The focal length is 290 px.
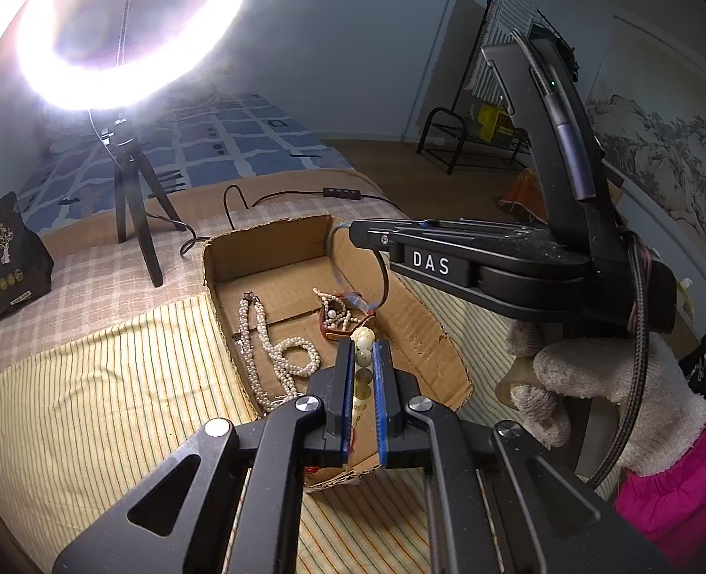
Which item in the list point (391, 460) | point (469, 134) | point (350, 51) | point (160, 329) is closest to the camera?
point (391, 460)

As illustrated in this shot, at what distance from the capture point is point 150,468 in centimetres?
16.3

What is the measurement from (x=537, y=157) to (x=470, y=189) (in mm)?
1737

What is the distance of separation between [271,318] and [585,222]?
0.284 m

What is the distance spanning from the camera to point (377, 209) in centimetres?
50.1

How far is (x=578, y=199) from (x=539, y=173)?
17 millimetres

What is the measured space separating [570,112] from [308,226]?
30.9cm

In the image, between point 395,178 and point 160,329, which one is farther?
point 395,178

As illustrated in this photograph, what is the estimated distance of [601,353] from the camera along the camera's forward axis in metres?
0.071

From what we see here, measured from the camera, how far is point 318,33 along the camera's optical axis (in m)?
1.113

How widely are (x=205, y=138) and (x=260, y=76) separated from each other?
86.2 cm

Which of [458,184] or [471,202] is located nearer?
[471,202]

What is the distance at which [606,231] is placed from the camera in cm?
6.1

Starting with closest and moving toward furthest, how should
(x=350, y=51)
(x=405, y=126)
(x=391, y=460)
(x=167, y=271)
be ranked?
(x=391, y=460) < (x=167, y=271) < (x=350, y=51) < (x=405, y=126)

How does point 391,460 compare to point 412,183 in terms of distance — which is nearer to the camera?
point 391,460

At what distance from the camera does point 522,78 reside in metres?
0.066

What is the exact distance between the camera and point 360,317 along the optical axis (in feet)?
1.059

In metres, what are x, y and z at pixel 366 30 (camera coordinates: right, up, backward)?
(0.064, 1.497, -1.200)

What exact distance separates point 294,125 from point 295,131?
6.7cm

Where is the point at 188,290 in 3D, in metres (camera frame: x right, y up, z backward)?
(-0.194, -0.006, -0.303)

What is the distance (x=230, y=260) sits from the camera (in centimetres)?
30.8

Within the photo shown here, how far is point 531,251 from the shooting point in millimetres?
78

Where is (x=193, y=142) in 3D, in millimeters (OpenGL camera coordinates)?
(-447, 395, -642)
